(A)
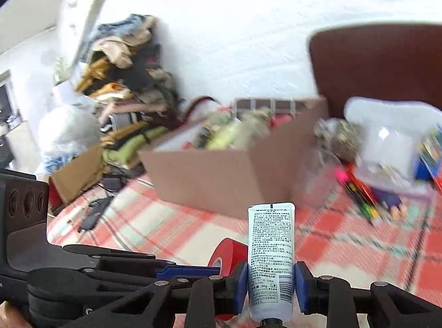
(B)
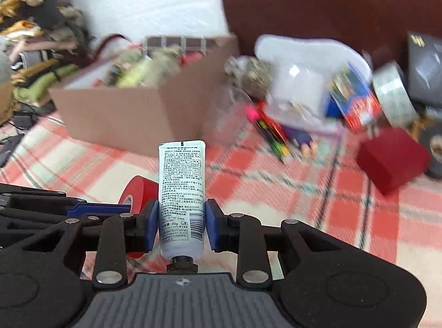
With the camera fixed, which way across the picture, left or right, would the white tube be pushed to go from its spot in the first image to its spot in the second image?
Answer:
left
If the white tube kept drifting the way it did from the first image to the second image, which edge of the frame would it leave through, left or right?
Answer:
left
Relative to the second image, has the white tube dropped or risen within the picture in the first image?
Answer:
dropped
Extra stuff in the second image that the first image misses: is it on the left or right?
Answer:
right
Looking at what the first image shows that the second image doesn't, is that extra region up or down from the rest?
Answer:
up
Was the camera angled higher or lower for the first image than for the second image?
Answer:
higher
